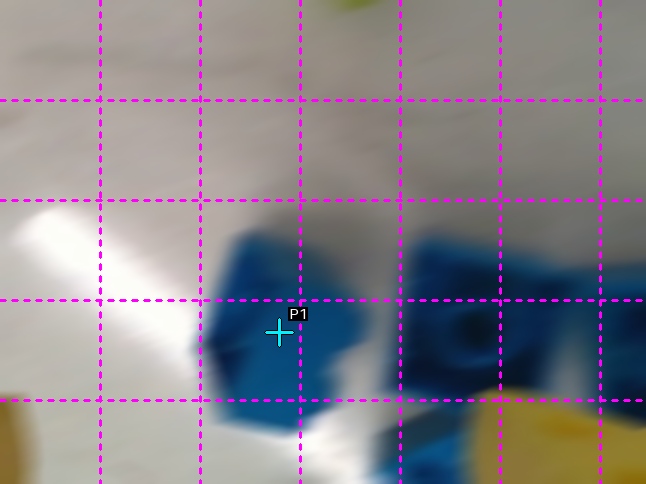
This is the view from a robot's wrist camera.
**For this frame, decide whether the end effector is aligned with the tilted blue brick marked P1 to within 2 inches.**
yes

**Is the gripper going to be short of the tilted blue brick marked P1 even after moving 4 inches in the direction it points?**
no

